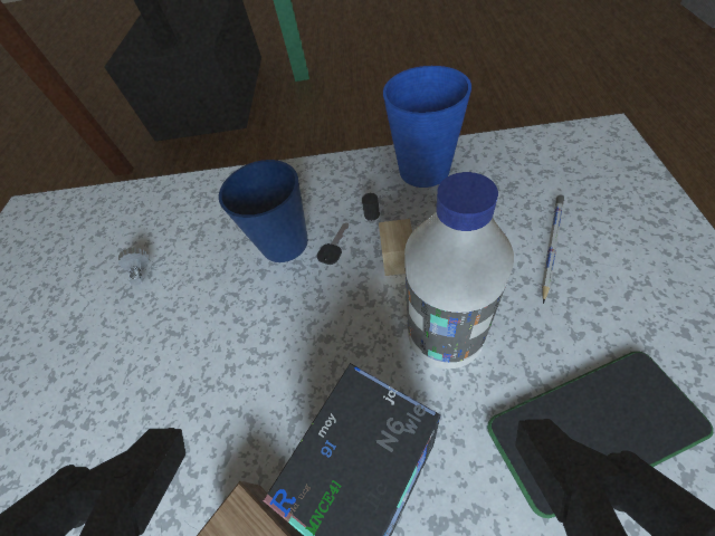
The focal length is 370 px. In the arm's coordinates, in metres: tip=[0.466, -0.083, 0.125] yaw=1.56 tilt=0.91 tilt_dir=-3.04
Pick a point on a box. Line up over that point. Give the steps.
Box: at (355, 460)
Where the gripper would land if it went straight down: (374, 467)
Error right in the image ≈ -0.010 m
Error up in the image ≈ 0.004 m
Image right, in the arm's axes = (cos(yaw), sin(yaw)) = (cos(1.56), sin(1.56)) = (0.011, 1.000)
Image up, in the arm's axes = (-sin(yaw), cos(yaw)) = (-1.000, 0.011)
Move = error right · image right + error up · image up = -0.010 · (0.011, 1.000) + 0.004 · (-1.000, 0.011) = (-0.004, -0.010) m
Target = tip + move = (0.466, -0.083) + (-0.004, -0.010) = (0.462, -0.093) m
Length of the move = √((-0.004)² + (-0.010)²) = 0.011 m
Lined up before moving (within 0.02 m)? 0.011 < 0.02, so yes
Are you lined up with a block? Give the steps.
Block: at (394, 245)
Where the gripper would land if it went straight down: (374, 467)
Error right in the image ≈ 0.023 m
Error up in the image ≈ 0.187 m
Image right, in the arm's axes = (cos(yaw), sin(yaw)) = (cos(1.56), sin(1.56)) = (0.011, 1.000)
Image up, in the arm's axes = (-sin(yaw), cos(yaw)) = (-1.000, 0.011)
Move = error right · image right + error up · image up = 0.023 · (0.011, 1.000) + 0.187 · (-1.000, 0.011) = (-0.187, 0.025) m
Target = tip + move = (0.466, -0.083) + (-0.187, 0.025) = (0.279, -0.058) m
Length of the move = √((-0.187)² + 0.025²) = 0.189 m
Lined up (within 0.02 m)? 0.189 ≥ 0.02, so no
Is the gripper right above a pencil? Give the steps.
Pencil: at (552, 247)
Where the gripper would land if it went straight down: (374, 467)
Error right in the image ≈ 0.173 m
Error up in the image ≈ 0.190 m
Image right, in the arm's axes = (cos(yaw), sin(yaw)) = (cos(1.56), sin(1.56)) = (0.011, 1.000)
Image up, in the arm's axes = (-sin(yaw), cos(yaw)) = (-1.000, 0.011)
Move = error right · image right + error up · image up = 0.173 · (0.011, 1.000) + 0.190 · (-1.000, 0.011) = (-0.188, 0.175) m
Target = tip + move = (0.466, -0.083) + (-0.188, 0.175) = (0.278, 0.092) m
Length of the move = √((-0.188)² + 0.175²) = 0.257 m
Lined up (within 0.02 m)? 0.257 ≥ 0.02, so no
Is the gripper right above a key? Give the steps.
Key: at (332, 248)
Where the gripper would land if it went straight down: (374, 467)
Error right in the image ≈ -0.042 m
Error up in the image ≈ 0.219 m
Image right, in the arm's axes = (cos(yaw), sin(yaw)) = (cos(1.56), sin(1.56)) = (0.011, 1.000)
Image up, in the arm's axes = (-sin(yaw), cos(yaw)) = (-1.000, 0.011)
Move = error right · image right + error up · image up = -0.042 · (0.011, 1.000) + 0.219 · (-1.000, 0.011) = (-0.219, -0.040) m
Target = tip + move = (0.466, -0.083) + (-0.219, -0.040) = (0.247, -0.123) m
Length of the move = √((-0.219)² + (-0.040)²) = 0.223 m
Lined up (within 0.02 m)? 0.223 ≥ 0.02, so no
